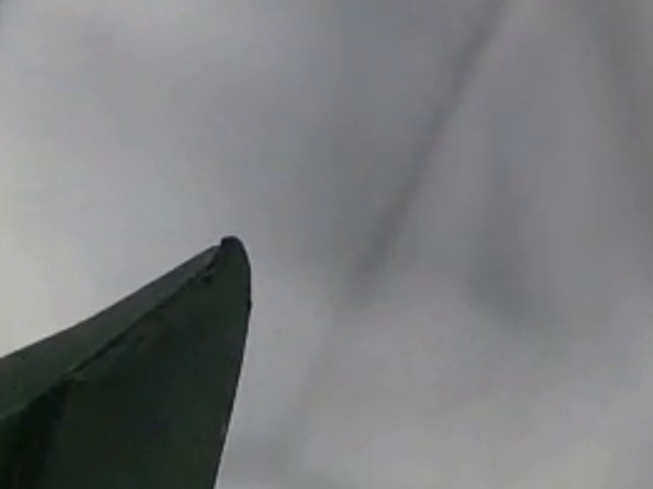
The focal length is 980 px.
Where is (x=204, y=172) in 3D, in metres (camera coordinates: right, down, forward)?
(-0.022, -0.014, 0.185)

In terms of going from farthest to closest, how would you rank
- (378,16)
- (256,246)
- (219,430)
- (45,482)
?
(256,246), (378,16), (219,430), (45,482)

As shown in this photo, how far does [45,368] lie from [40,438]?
0.014 m

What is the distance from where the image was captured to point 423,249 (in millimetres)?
194

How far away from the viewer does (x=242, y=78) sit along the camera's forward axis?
17.6 cm

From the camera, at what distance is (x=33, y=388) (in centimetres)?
9.6

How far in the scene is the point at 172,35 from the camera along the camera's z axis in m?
0.172

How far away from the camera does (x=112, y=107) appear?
179 millimetres

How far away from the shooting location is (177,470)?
124 mm

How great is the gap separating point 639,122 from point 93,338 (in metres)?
0.115

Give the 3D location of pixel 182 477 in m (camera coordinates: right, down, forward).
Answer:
(-0.017, 0.028, 0.127)

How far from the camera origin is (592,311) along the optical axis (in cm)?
20.2

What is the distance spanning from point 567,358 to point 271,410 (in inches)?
2.50

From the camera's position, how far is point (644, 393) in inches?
8.33

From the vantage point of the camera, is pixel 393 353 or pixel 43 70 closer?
pixel 43 70

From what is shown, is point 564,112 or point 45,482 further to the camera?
point 564,112

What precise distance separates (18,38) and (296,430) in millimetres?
97

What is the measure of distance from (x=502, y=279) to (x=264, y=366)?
0.170ft

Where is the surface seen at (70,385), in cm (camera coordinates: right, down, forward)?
(-2.3, 1.3, 9.7)

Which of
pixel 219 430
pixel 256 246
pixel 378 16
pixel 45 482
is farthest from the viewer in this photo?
pixel 256 246

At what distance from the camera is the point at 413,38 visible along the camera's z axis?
0.172 meters

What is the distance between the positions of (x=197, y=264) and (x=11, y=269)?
0.068 m
